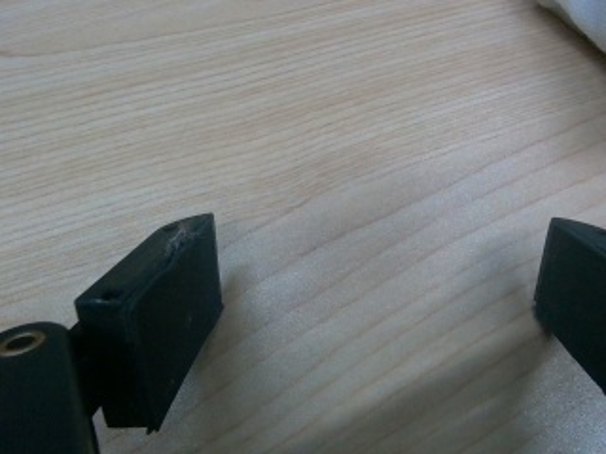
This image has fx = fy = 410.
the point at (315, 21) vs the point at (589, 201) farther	point at (315, 21)
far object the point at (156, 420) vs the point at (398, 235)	point at (398, 235)
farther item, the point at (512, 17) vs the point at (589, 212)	point at (512, 17)
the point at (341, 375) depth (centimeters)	9.3
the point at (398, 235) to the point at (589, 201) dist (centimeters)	5.5
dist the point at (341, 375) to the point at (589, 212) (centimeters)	8.0
